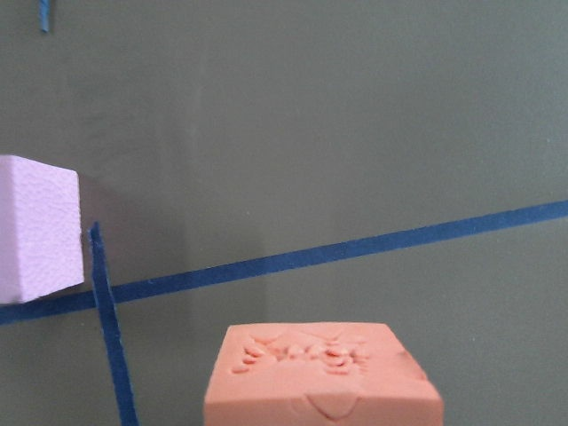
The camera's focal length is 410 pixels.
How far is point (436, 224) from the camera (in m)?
0.239
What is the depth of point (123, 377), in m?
0.227
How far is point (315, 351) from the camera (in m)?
0.131
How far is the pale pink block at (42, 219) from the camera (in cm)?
18.3
